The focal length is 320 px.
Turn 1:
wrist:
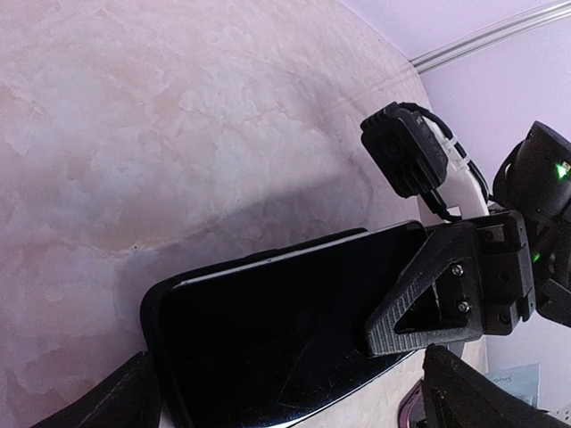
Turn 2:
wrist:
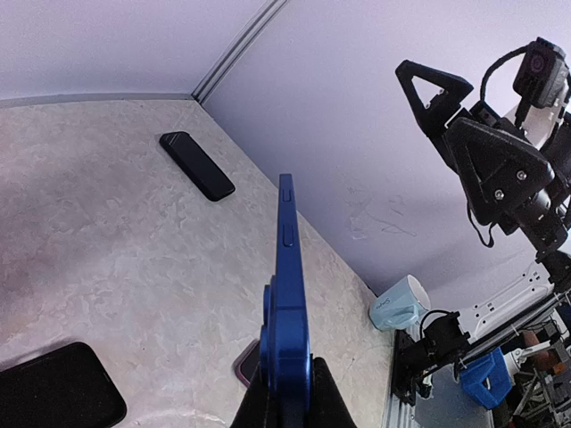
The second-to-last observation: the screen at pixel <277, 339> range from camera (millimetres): 111
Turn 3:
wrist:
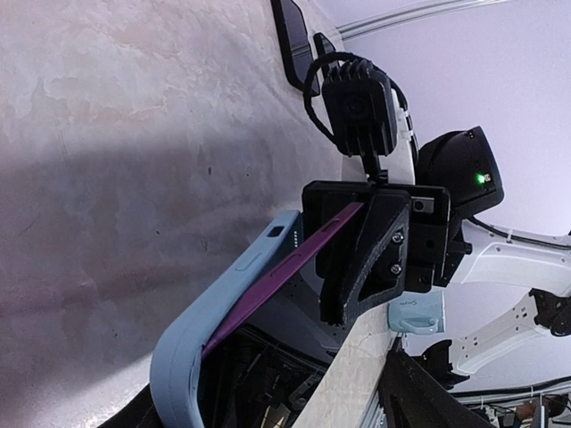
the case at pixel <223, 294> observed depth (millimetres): 85
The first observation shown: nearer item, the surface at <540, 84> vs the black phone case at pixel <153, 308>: black phone case at pixel <153, 308>
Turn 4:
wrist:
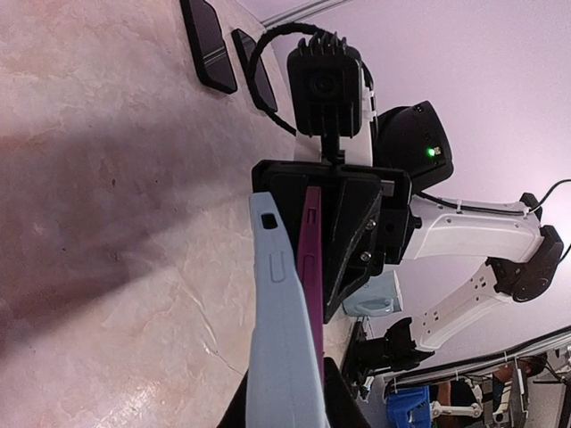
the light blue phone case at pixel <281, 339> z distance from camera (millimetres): 62
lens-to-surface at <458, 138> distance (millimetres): 638
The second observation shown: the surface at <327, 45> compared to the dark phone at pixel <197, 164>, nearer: dark phone at pixel <197, 164>
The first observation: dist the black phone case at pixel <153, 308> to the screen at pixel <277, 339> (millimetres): 46
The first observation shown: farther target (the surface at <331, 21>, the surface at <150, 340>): surface at <331, 21>
